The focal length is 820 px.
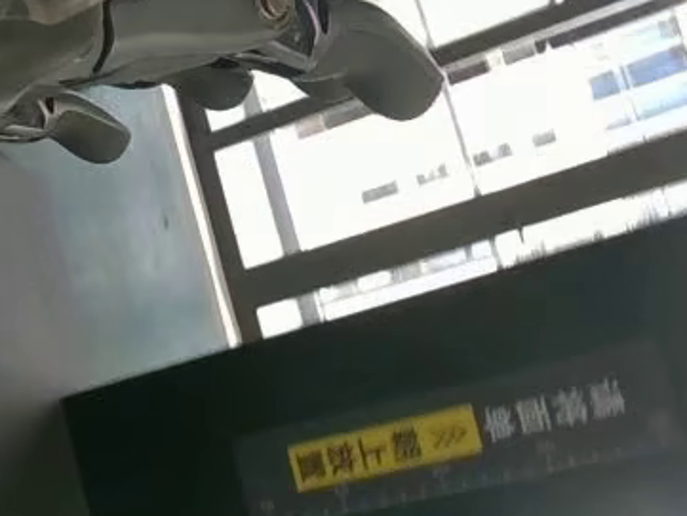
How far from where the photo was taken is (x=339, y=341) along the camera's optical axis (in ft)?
1.32

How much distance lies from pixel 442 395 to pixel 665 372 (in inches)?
3.71

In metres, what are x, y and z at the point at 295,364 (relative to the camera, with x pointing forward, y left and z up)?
(0.408, 0.025, -0.053)

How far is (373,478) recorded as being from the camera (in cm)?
39.3

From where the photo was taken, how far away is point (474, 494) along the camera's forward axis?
0.38 meters

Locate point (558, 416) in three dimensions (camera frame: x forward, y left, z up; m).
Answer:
(0.377, -0.094, -0.071)

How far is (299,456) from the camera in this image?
40.3 cm

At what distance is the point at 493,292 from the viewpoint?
1.274 ft

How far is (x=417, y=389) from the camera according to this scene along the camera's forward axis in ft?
1.29

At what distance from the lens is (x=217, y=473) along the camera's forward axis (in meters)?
0.41

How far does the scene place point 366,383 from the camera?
1.309 ft

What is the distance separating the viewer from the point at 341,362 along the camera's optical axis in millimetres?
403

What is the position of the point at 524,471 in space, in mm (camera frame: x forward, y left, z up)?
(378, -80, -96)

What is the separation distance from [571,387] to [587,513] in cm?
5.5
